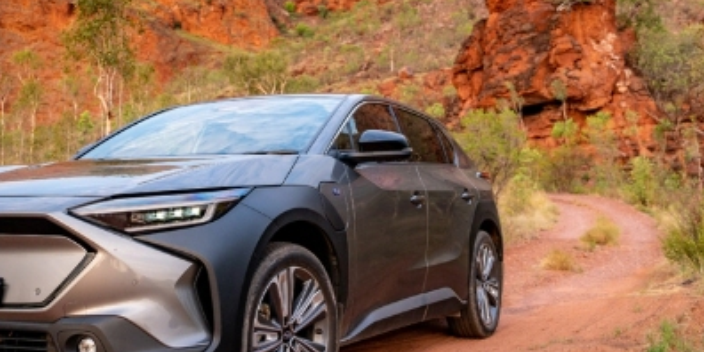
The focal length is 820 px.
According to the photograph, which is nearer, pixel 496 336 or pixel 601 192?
pixel 496 336

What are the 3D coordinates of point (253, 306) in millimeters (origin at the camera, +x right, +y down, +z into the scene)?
(-428, 566, 3545)

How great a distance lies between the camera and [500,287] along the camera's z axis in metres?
6.81

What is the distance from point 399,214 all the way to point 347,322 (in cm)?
87

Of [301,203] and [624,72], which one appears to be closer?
[301,203]

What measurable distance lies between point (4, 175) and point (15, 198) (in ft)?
2.25

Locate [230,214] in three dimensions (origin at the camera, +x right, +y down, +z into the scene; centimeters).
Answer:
(-52, 16, 352)

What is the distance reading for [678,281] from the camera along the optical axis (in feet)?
29.2

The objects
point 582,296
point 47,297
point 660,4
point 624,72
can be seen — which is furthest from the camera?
point 660,4

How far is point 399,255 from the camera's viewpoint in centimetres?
486

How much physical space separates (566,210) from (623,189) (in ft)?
27.6

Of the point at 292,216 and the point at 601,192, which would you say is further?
the point at 601,192

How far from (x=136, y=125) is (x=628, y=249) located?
12.6m

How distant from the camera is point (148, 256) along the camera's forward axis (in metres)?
3.25

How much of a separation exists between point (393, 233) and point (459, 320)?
1.62 m

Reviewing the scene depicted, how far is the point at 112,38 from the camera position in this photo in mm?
27119

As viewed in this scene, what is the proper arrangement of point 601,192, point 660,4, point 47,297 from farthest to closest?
point 660,4 > point 601,192 > point 47,297

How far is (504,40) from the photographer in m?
45.0

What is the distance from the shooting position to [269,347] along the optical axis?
3692mm

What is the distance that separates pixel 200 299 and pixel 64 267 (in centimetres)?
55

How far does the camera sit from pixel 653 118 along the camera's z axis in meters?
41.9

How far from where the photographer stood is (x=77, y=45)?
29193mm

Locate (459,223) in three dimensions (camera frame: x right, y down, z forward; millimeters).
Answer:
(773, 339, 5878)
